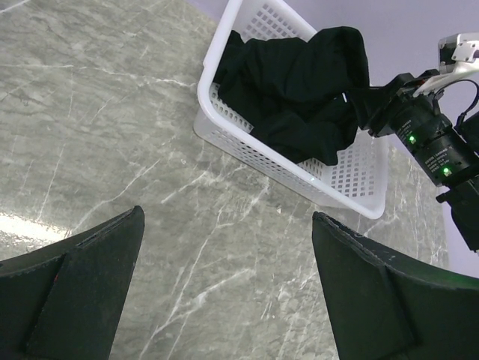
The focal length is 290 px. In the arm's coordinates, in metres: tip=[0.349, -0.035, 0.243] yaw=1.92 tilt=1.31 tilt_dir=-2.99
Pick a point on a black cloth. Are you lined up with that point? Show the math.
Black cloth: pixel (287, 85)
Where the gripper would land if it went straight down: (117, 256)
Offset right in the picture: about 0.178 m
Offset up in the picture: about 0.248 m
Picture right, in the arm's axes = (cos(yaw), sin(yaw)) = (cos(1.92), sin(1.92)) = (-0.342, 0.940)
Picture up, in the arm's axes = (-sin(yaw), cos(yaw)) = (-0.940, -0.342)
Move = offset right * picture right + offset up * picture up = 0.178 * (-0.342, 0.940) + 0.248 * (-0.940, -0.342) = (-0.294, 0.083) m
Target = tip + move = (0.349, -0.035) + (-0.294, 0.083) = (0.055, 0.048) m
Length of the move = sqrt((-0.294)^2 + 0.083^2) = 0.305 m
Lined up (within 0.02 m)? 0.305 >= 0.02, so no
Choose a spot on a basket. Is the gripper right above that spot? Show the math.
Basket: pixel (355, 184)
Where the gripper would land if it went straight down: (117, 256)
Offset right in the picture: about 0.363 m
Offset up in the picture: about 0.144 m
Picture right, in the arm's axes = (cos(yaw), sin(yaw)) = (cos(1.92), sin(1.92)) = (-0.342, 0.940)
Picture up, in the arm's axes = (-sin(yaw), cos(yaw)) = (-0.940, -0.342)
Move = offset right * picture right + offset up * picture up = 0.363 * (-0.342, 0.940) + 0.144 * (-0.940, -0.342) = (-0.260, 0.292) m
Target = tip + move = (0.349, -0.035) + (-0.260, 0.292) = (0.089, 0.257) m
Length of the move = sqrt((-0.260)^2 + 0.292^2) = 0.391 m
Lined up (within 0.02 m)? 0.391 >= 0.02, so no
